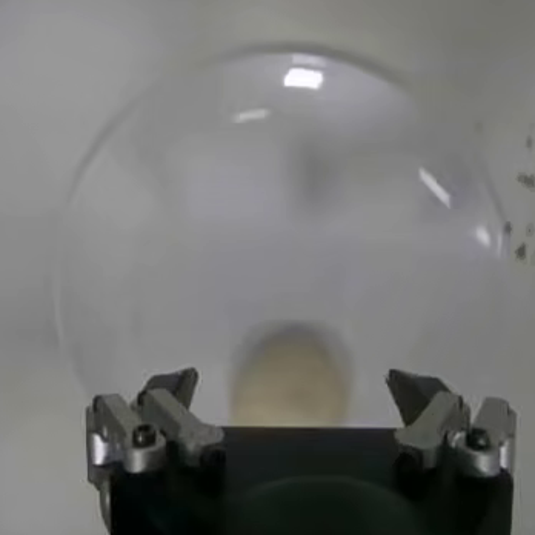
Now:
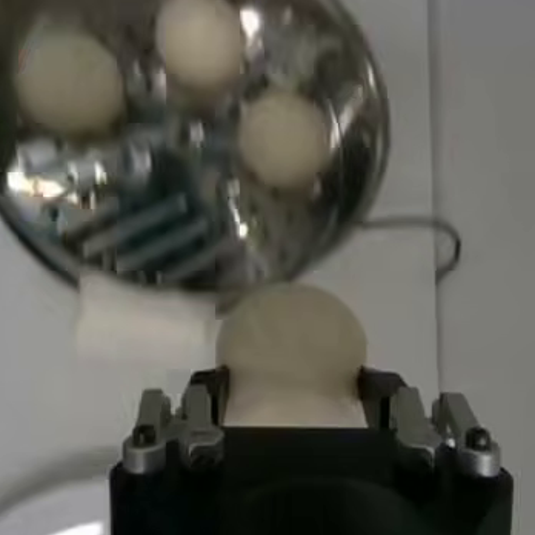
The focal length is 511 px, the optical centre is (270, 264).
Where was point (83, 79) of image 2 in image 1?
out of view
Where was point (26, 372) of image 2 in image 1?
out of view
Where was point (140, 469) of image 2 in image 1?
on the gripper
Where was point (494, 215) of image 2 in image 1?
out of view
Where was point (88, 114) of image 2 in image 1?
out of view
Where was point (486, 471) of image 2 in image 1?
on the gripper
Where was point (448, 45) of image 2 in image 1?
out of view
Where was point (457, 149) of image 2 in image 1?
out of view
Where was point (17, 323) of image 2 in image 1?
out of view
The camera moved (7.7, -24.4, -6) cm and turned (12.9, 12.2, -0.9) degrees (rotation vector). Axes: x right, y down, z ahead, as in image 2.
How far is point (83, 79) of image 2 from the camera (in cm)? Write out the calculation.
Match in image 1: out of view, so can't triangulate
Estimated depth: about 35.9 cm
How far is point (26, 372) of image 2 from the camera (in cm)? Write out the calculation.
Match in image 1: out of view, so can't triangulate
Estimated depth: about 46.3 cm
